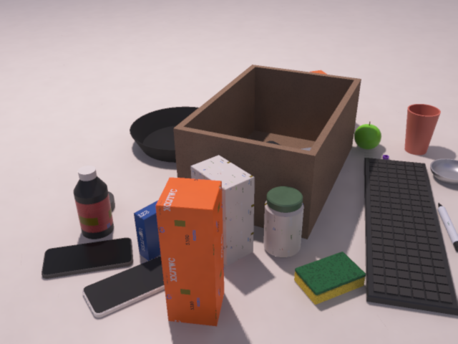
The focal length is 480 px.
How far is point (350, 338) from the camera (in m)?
0.673
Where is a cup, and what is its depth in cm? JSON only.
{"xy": [420, 127], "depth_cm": 107.6}
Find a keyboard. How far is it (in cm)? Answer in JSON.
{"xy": [404, 239], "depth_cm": 83.4}
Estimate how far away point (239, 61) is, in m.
1.711
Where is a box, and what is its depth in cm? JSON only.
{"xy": [192, 249], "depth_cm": 62.6}
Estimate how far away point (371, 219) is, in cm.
88.0
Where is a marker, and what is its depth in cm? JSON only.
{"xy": [449, 226], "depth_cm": 86.7}
